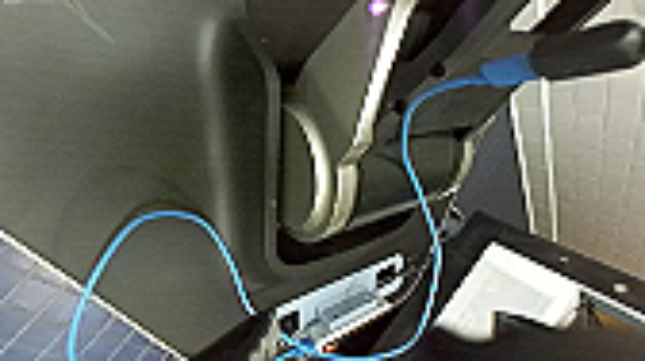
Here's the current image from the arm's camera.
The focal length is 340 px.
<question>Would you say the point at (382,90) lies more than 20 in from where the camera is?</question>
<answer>No</answer>
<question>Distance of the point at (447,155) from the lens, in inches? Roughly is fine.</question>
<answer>12 in or so.</answer>
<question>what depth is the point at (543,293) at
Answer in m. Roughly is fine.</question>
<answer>0.83 m.</answer>
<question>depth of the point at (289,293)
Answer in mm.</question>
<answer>Looks like 361 mm.</answer>
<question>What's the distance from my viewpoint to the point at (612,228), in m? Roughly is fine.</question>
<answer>Looks like 1.41 m.</answer>
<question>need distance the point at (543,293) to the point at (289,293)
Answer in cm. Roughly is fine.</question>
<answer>About 75 cm apart.</answer>
